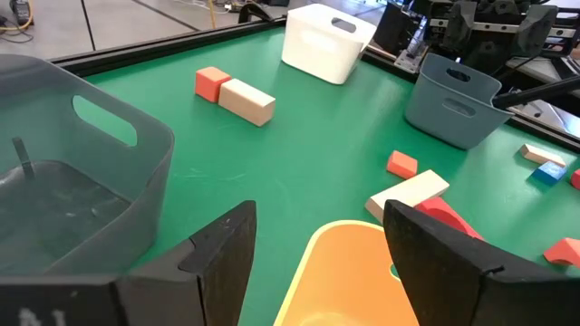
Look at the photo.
To center the red curved block near (563, 254) on the gripper's axis, what sideways and vertical motion is required? A rough figure will do.
right: 26 cm, down: 13 cm
Along the gripper's pointing direction, how far is the fingertip plane from the red curved block near (563, 254)? A rough figure will do.
approx. 15 cm
